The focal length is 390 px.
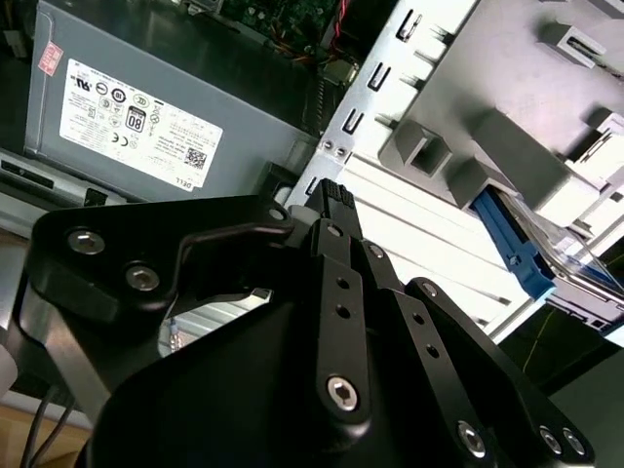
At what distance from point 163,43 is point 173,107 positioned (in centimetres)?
3.8

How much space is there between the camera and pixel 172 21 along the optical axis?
0.769 ft

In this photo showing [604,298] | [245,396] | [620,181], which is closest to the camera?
[245,396]

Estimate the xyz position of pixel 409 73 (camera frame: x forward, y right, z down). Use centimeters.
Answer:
(32.4, 8.3, -13.4)

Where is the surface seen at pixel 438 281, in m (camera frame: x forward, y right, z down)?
(0.443, 0.147, 0.056)

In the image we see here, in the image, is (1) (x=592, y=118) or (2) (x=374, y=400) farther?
(1) (x=592, y=118)

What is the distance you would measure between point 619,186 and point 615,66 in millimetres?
117

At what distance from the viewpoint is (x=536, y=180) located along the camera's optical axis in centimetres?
23.7

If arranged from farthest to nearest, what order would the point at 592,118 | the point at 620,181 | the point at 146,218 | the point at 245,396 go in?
the point at 620,181 → the point at 592,118 → the point at 146,218 → the point at 245,396

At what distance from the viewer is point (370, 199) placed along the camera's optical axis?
39.0 centimetres

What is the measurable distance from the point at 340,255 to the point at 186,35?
18.7 cm

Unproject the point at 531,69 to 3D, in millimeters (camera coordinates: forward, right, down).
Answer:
(311, 180, -132)

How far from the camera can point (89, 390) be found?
0.066 metres

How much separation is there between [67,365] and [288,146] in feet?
0.489

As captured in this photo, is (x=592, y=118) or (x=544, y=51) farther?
(x=592, y=118)

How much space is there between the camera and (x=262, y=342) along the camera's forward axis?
0.250 ft

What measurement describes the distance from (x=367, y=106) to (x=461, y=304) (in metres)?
0.359

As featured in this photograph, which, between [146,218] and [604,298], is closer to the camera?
[146,218]

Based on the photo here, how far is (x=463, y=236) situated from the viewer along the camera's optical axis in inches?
16.11

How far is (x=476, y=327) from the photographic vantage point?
11.1cm

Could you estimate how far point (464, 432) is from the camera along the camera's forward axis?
0.066 metres

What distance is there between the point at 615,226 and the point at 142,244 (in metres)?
0.471

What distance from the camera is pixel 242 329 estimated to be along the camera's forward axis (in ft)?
0.254
